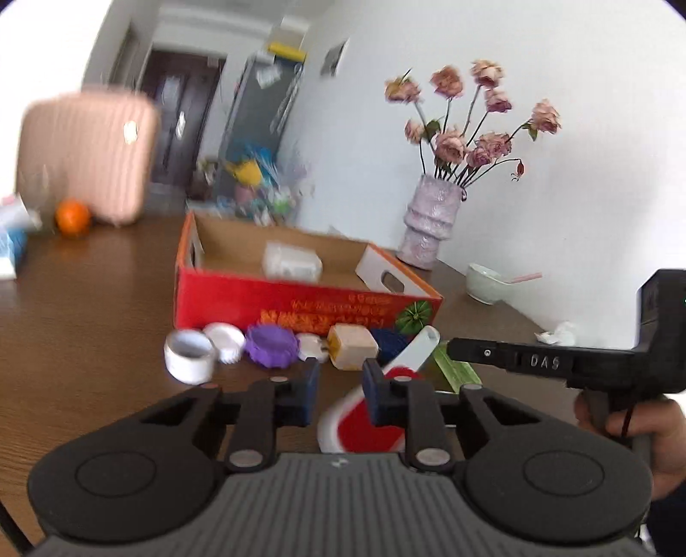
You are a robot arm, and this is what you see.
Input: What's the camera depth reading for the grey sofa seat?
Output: I don't see any grey sofa seat in this image.
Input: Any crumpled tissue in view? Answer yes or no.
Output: Yes.
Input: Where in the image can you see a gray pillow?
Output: I can't tell, because I don't see any gray pillow.
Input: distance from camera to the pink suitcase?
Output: Its depth is about 39.3 cm.
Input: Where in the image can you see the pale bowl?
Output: x=484, y=282
